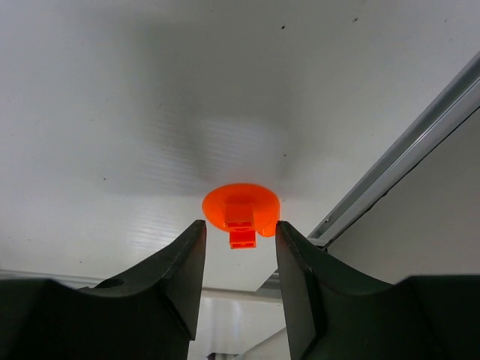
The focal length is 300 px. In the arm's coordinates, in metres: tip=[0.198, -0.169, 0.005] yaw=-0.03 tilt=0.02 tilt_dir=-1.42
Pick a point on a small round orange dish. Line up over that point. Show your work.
Small round orange dish: at (241, 209)
Where the gripper would land: (239, 190)
Error right in the picture ≈ 0.001 m
Error up in the picture ≈ -0.007 m
Picture right, in the arm's axes = (cos(yaw), sin(yaw)) = (cos(-0.03), sin(-0.03)) = (1.000, -0.030)
Picture up, in the arm's axes = (-sin(yaw), cos(yaw)) = (0.030, 1.000)
Move = error right × picture right + error up × picture up = 0.001 × (1.000, -0.030) + (-0.007) × (0.030, 1.000) = (0.001, -0.007) m
New position = tip + move = (0.198, -0.169) + (0.001, -0.007) = (0.199, -0.176) m
Distance to move = √(0.001² + (-0.007)²) = 0.007 m
Already lined up (within 0.02 m)? 0.007 < 0.02, so yes
